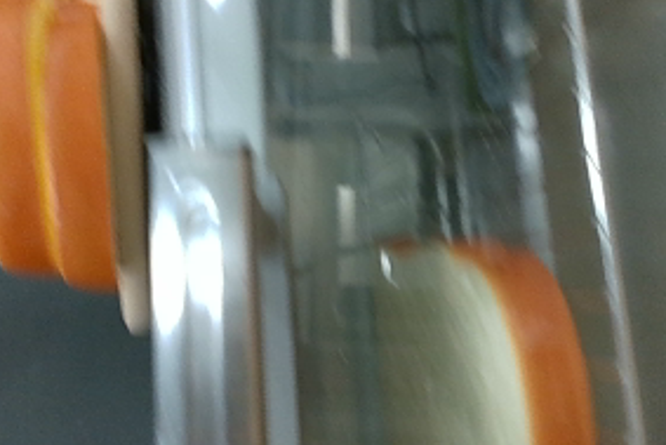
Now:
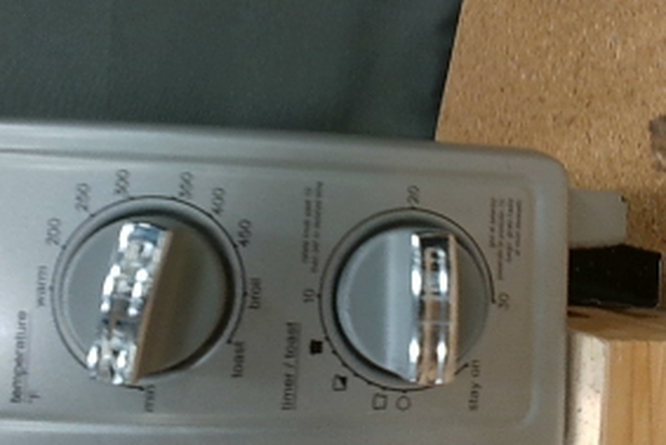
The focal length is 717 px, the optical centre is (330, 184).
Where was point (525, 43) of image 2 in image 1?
out of view
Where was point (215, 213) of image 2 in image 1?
out of view
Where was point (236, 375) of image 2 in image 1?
out of view
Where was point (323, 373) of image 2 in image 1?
out of view
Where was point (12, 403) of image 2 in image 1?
out of view
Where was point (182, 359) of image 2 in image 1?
out of view
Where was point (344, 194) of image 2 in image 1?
out of view
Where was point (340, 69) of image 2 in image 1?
out of view
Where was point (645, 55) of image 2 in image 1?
out of view
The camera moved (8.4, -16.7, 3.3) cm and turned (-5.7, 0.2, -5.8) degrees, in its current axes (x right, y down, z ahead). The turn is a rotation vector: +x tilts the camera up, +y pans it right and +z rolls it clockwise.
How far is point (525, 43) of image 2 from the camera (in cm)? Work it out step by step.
Same point in image 1: out of view, so can't triangulate
Estimated depth ≈ 35.0 cm
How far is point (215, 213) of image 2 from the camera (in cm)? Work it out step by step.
Same point in image 1: out of view, so can't triangulate
Estimated depth ≈ 16.7 cm
